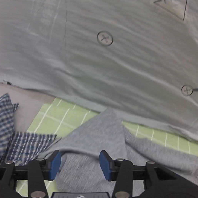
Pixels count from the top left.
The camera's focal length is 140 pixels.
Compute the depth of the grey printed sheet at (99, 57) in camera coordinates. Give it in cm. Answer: 28.2
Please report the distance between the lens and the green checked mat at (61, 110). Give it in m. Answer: 0.324
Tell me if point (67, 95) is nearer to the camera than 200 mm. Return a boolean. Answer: False
